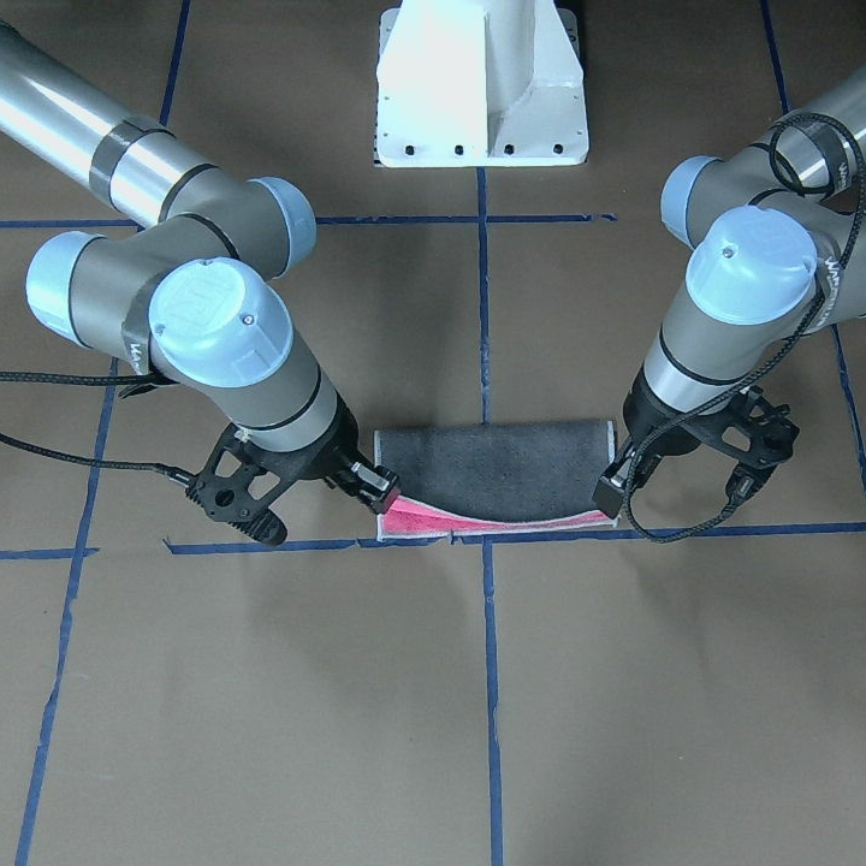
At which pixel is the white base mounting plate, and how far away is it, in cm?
(460, 82), 100.7 cm
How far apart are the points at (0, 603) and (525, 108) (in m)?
0.80
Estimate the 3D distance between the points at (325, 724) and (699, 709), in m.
0.34
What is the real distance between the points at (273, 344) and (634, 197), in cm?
61.0
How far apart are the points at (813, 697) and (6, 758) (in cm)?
72.9
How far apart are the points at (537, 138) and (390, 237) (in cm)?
22.5
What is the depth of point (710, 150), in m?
1.06
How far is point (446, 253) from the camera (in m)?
0.97
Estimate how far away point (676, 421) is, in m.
0.64
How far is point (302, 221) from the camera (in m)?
0.69
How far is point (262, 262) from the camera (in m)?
0.66
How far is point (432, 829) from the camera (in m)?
0.72
